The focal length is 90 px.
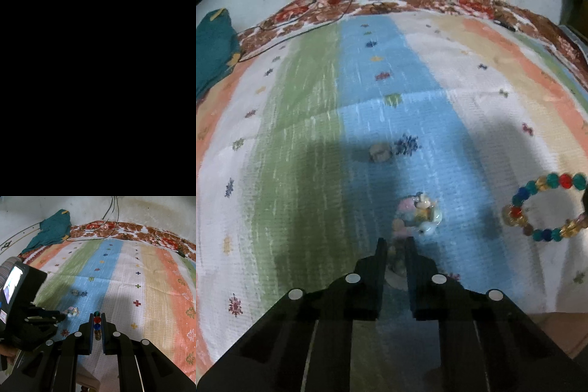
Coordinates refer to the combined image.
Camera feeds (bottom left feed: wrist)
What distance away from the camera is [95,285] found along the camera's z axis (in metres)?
0.271

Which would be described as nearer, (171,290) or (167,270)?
(171,290)

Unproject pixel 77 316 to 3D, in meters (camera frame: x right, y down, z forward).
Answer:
(-0.049, 0.054, 0.211)

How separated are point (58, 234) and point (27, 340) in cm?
82.4

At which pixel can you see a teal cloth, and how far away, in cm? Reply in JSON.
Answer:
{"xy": [52, 230], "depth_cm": 60.8}

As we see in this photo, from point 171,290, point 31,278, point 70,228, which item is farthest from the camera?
point 70,228

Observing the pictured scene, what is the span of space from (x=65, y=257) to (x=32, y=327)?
1.273 ft

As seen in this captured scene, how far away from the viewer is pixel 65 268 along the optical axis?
34.5cm

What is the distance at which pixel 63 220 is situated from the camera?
27.09 inches

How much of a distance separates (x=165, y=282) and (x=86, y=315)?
0.272 meters

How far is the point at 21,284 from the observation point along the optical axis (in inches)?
2.92

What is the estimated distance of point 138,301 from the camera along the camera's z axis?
21.8cm

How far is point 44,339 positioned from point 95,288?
0.193 metres

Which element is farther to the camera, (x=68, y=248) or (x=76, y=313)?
(x=68, y=248)

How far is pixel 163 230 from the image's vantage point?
530 mm

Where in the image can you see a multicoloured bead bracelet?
(97,319)

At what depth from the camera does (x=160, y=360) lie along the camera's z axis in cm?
4.3

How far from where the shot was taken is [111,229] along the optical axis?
2.099ft

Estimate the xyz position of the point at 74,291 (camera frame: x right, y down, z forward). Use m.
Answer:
(-0.067, -0.007, 0.264)
